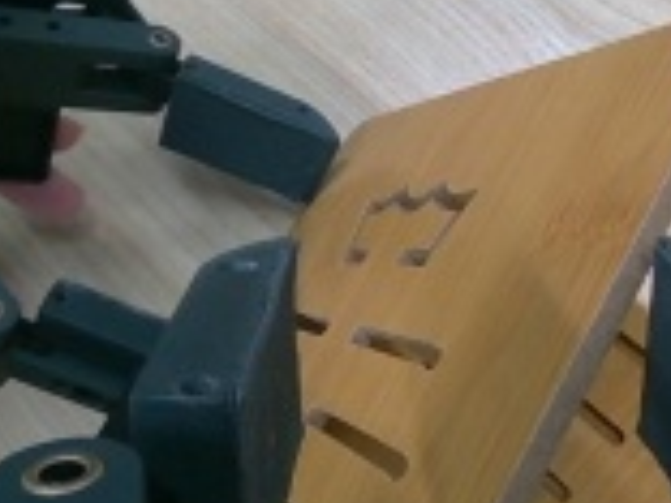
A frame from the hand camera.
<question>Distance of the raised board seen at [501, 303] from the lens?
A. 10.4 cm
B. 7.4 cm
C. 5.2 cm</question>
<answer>A</answer>
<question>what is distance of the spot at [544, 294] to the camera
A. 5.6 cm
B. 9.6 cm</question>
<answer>B</answer>
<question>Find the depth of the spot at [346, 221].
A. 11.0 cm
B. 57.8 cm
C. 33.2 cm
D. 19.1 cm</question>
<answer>D</answer>
